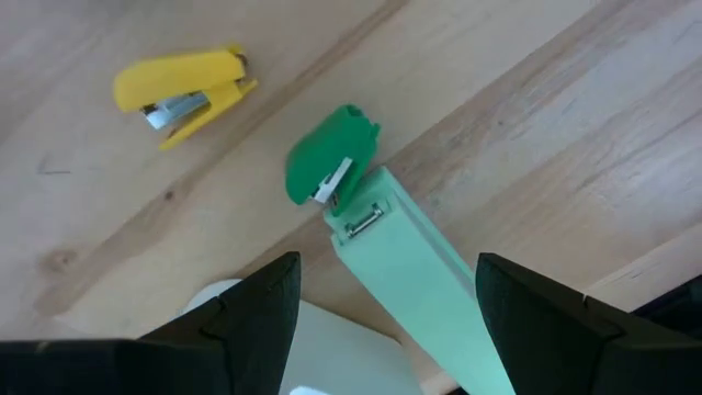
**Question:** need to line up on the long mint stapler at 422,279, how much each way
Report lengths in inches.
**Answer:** Right: 0.6 in, down: 0.5 in

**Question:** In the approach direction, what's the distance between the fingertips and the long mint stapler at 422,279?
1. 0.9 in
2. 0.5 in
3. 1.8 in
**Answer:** 2

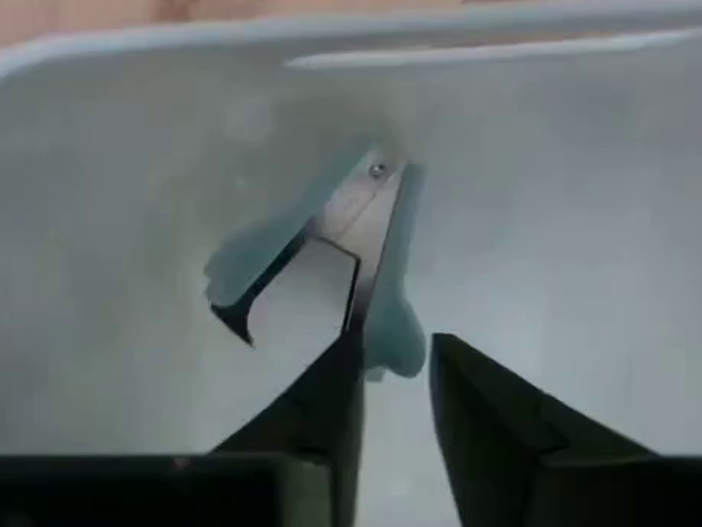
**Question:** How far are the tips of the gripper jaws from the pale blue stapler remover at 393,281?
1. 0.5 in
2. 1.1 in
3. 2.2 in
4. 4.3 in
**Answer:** 2

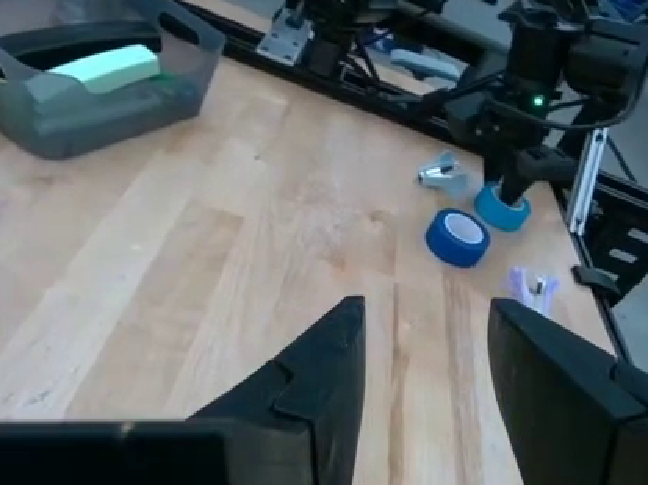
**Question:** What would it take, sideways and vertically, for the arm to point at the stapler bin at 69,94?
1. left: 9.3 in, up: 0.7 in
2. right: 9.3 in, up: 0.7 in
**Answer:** 1

